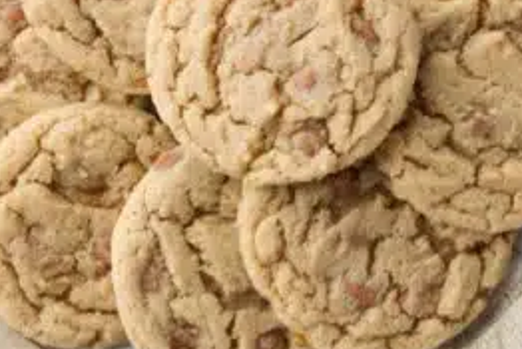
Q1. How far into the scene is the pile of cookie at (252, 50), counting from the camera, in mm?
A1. 638 millimetres

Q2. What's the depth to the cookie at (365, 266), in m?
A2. 0.658 metres

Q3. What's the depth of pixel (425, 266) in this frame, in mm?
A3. 659 millimetres

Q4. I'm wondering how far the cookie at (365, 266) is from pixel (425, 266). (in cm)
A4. 1.8 centimetres

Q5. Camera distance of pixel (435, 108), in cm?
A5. 64.9 centimetres

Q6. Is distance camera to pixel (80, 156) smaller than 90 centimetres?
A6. yep

